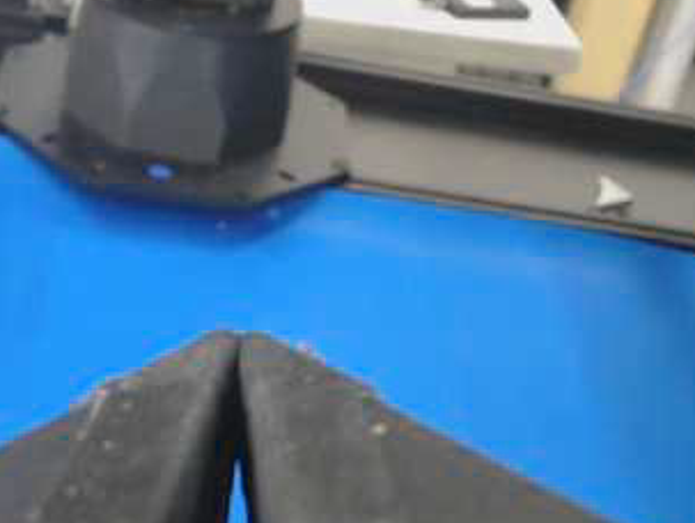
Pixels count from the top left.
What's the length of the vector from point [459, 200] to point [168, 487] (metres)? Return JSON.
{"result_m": 0.728}
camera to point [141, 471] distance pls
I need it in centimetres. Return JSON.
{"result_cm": 10.8}
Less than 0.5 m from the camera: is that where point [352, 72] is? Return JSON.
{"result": false}
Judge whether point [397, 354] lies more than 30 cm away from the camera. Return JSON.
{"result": true}
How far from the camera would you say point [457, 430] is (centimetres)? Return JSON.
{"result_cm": 65.9}
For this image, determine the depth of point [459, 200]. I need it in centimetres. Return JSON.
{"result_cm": 82.7}
